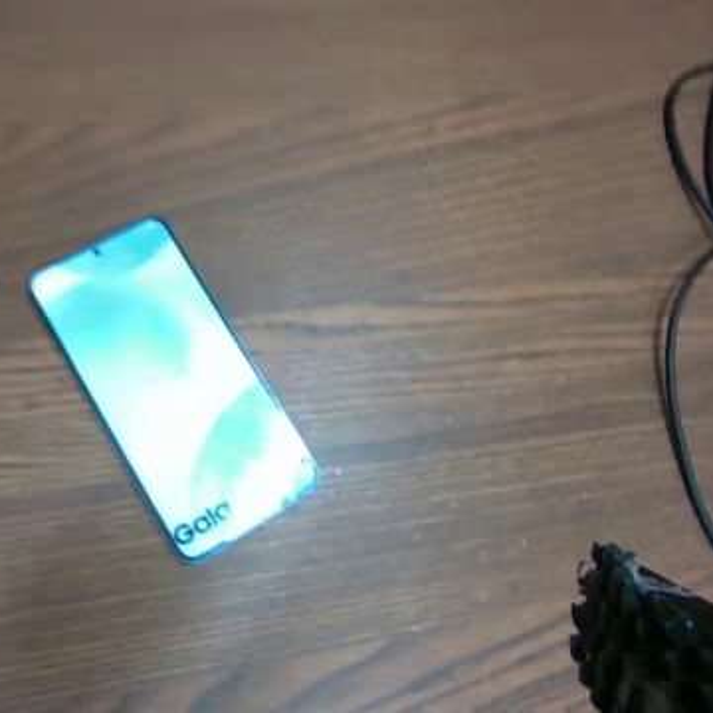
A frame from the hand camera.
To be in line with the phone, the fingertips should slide 54 mm to the left.
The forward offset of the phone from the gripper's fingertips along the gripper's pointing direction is 197 mm.
